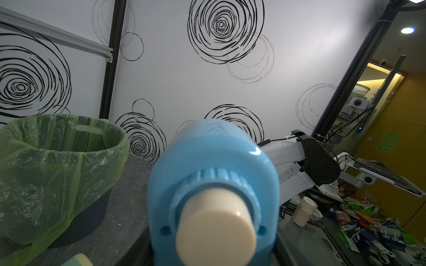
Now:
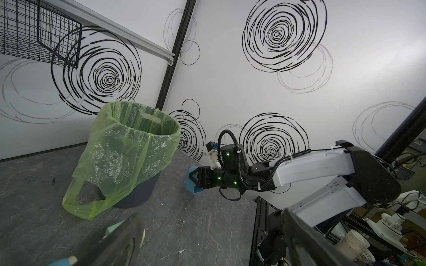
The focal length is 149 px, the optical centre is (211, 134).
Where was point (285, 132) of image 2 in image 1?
[241, 122]
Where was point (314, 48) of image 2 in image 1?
[257, 38]
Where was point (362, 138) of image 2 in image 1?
[304, 117]
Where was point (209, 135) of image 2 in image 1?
[169, 136]
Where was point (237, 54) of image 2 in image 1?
[185, 46]
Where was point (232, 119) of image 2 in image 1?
[190, 115]
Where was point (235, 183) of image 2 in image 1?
moved
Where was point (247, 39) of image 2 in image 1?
[193, 30]
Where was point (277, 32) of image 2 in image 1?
[221, 23]
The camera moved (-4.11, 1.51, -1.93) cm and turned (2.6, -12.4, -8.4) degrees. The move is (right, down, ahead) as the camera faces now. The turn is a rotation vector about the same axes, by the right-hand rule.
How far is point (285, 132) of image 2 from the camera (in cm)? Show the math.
Match in image 1: (241, 122)
Lens distortion: small
Without the rotation = (241, 122) rotated by (-2.6, 12.4, 8.4) degrees = (278, 135)
Parallax in x = 278 - 285 = -7 px, too small to triangulate
Depth ≈ 68.7 cm
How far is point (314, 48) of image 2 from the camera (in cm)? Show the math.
Match in image 1: (257, 38)
Lens distortion: small, but non-square pixels can throw off triangulation
Depth ≈ 60.1 cm
